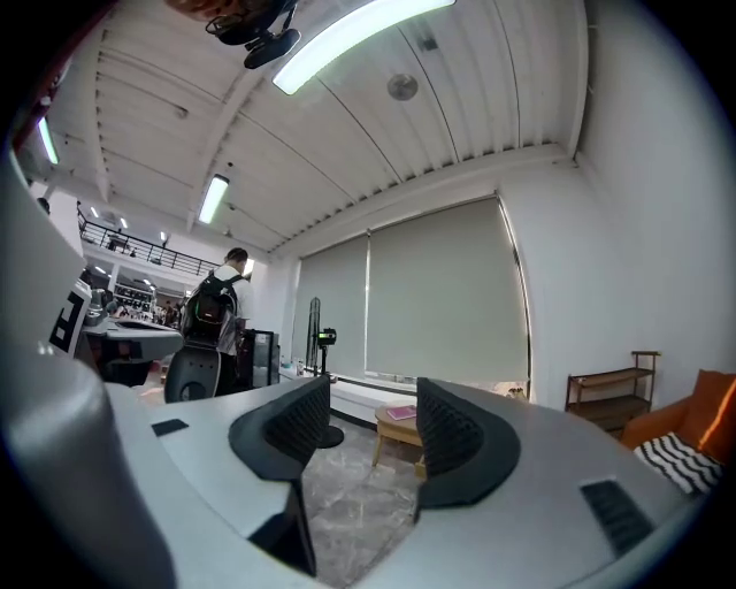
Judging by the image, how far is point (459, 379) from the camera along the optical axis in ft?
4.78

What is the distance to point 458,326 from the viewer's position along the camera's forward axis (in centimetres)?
157.8

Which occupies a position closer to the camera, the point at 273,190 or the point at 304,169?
the point at 304,169

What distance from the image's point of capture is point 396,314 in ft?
6.52

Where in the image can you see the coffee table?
[398, 423]

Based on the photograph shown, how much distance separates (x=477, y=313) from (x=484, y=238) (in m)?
0.79

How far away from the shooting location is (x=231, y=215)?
94.31 inches

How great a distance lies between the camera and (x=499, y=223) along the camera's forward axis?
1.51 meters

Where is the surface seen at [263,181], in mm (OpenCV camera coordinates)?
(-1404, -1459, 1835)

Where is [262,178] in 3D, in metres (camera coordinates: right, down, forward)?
(-1.396, -1.465, 1.790)

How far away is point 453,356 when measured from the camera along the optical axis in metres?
1.54

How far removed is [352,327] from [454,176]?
87.65 inches

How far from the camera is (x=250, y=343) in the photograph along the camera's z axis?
6.273ft

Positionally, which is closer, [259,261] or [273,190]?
[273,190]

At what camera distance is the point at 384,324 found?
2.04m

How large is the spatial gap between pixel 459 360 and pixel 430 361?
0.29 metres

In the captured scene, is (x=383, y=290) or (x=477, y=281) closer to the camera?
(x=477, y=281)

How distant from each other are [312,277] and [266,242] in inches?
58.70
